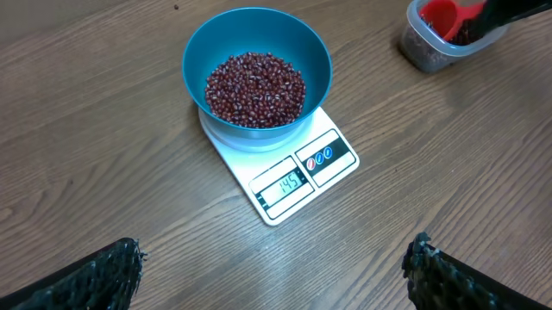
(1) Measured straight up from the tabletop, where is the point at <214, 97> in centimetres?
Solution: About 5.4 cm.
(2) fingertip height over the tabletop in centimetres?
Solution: About 25.5 cm.
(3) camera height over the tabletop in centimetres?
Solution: About 35.5 cm.
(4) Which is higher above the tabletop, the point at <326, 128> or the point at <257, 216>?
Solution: The point at <326, 128>.
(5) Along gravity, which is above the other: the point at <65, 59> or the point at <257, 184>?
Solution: The point at <257, 184>.
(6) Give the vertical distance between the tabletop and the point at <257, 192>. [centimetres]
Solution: About 2.0 cm.
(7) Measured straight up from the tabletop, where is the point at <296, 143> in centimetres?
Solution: About 2.4 cm.
